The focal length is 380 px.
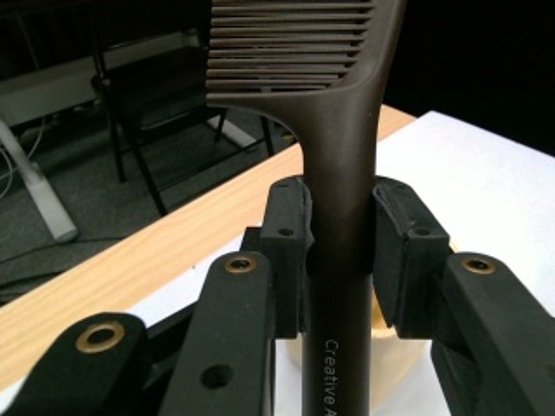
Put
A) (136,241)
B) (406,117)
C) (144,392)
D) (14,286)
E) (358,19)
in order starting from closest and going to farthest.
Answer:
(144,392)
(358,19)
(136,241)
(406,117)
(14,286)

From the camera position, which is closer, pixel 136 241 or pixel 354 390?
pixel 354 390

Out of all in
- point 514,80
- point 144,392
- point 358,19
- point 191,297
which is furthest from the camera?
point 514,80

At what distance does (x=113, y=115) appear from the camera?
1118 mm

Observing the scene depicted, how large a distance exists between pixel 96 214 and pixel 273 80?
1.47 meters

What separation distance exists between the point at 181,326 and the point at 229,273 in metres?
0.01

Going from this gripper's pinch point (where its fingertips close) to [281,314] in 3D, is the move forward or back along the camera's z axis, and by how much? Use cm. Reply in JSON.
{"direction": "back", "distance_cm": 2.9}

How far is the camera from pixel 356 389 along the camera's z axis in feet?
0.34

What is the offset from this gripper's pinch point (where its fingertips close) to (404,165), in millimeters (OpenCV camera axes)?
(133, -59, 327)

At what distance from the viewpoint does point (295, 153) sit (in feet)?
1.68

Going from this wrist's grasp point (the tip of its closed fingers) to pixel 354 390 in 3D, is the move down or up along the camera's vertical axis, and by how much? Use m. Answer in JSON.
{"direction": "down", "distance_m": 0.043}

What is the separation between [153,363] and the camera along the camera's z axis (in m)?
0.07

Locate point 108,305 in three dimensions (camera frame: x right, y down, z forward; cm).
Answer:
(-15.0, 8.8, 35.1)

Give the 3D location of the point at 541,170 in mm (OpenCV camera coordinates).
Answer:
(314, -44, 417)

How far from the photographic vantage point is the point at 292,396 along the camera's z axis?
259 millimetres

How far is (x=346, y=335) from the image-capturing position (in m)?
0.10

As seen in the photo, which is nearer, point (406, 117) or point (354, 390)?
point (354, 390)

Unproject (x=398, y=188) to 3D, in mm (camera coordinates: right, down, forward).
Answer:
(33, -5, 100)

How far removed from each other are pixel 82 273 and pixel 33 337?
68mm

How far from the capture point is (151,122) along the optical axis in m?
1.05

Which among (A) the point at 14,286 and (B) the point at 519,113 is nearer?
(B) the point at 519,113

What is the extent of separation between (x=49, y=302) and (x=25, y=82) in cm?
132.8

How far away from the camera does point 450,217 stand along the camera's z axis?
373mm

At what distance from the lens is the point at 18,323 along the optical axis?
0.35 m

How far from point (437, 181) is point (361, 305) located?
0.36 meters

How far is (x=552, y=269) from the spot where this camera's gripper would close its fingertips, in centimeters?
31.0

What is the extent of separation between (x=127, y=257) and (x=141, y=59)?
1102 mm
